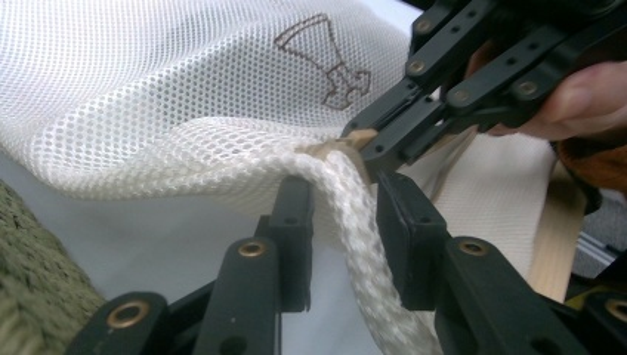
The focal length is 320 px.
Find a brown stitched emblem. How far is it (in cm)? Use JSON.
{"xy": [312, 31], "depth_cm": 23.8}
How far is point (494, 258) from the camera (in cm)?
6.6
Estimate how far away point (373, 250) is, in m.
0.086
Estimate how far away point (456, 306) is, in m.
0.066
